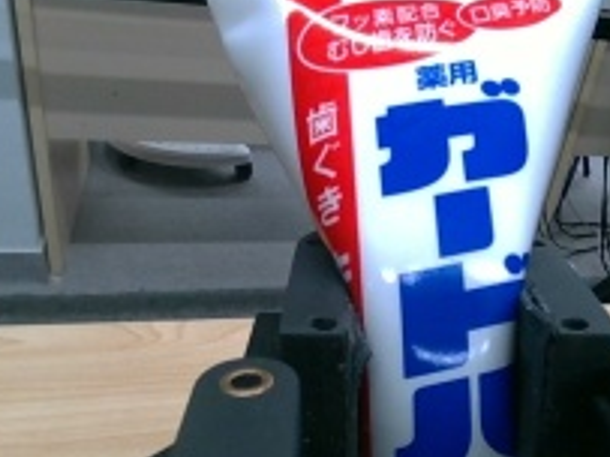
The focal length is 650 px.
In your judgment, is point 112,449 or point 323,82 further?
point 112,449

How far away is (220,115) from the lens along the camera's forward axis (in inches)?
53.13

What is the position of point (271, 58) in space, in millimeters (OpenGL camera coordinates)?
(-4, 22, -86)

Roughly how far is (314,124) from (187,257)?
148.5 cm

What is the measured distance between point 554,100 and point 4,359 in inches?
15.14

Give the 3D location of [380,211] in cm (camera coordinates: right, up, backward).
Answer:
(1.0, 0.2, -8.4)

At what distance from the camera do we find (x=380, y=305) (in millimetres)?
85

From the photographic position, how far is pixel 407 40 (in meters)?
0.083

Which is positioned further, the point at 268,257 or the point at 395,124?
the point at 268,257

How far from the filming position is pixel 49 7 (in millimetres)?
1182

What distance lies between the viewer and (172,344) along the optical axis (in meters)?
0.419

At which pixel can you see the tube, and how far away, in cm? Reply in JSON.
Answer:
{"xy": [452, 257], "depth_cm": 8.4}

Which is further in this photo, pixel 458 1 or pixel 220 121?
pixel 220 121

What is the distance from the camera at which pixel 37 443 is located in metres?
0.343

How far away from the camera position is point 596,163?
1.895 m

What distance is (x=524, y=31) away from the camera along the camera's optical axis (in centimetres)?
8.5

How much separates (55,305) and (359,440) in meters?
1.367

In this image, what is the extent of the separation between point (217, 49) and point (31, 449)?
1.048 meters
